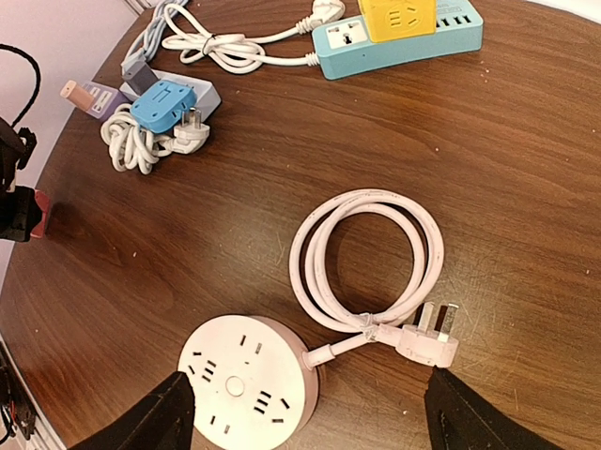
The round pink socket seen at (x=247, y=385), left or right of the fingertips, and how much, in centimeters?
Close to 4.0 cm to the left.
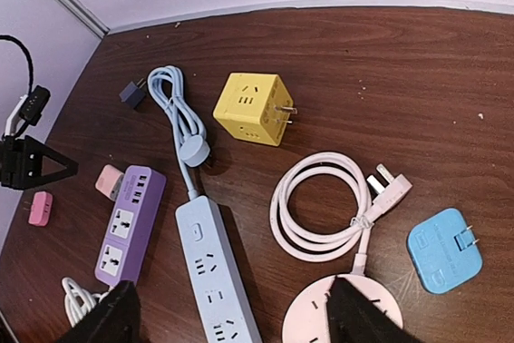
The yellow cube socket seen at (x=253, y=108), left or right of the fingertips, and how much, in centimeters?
Close to 2.2 cm to the right.
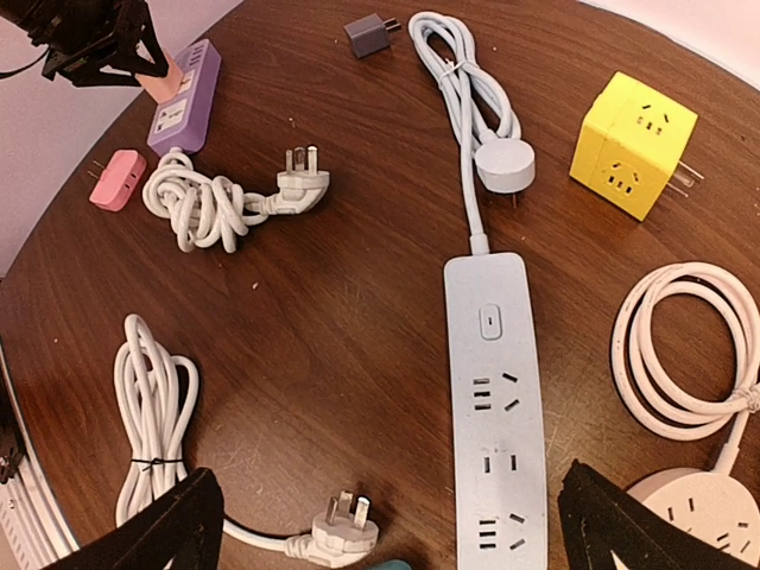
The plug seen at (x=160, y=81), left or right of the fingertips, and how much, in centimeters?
Close to 21.8 cm to the left.
